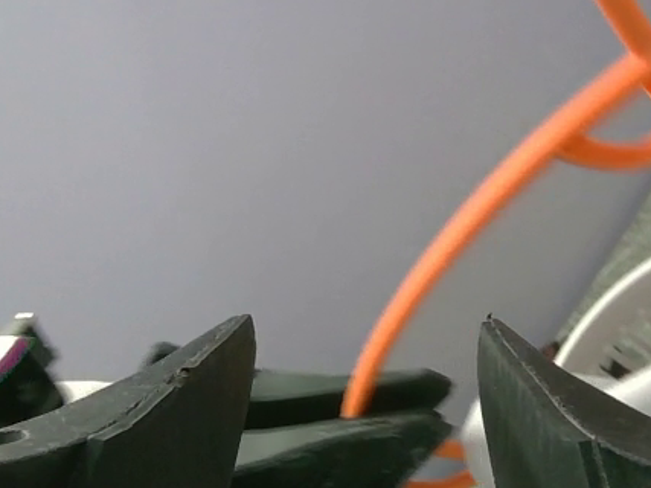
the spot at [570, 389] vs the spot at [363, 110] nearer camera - The spot at [570, 389]
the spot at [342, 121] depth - 70.5 centimeters
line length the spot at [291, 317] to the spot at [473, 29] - 41.3 centimeters
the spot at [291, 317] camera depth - 72.2 centimeters
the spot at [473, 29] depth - 72.2 centimeters
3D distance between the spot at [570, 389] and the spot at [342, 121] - 63.4 centimeters
